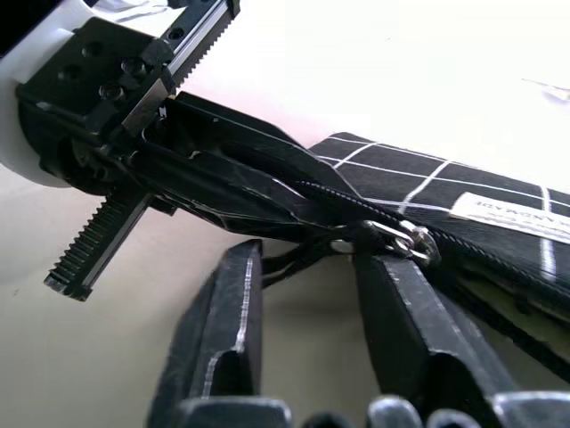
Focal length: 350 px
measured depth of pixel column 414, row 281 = 3 in
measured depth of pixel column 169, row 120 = 5 in
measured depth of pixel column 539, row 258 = 4 in
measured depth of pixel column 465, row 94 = 10 in
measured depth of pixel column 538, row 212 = 4 in
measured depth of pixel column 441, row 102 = 9 in
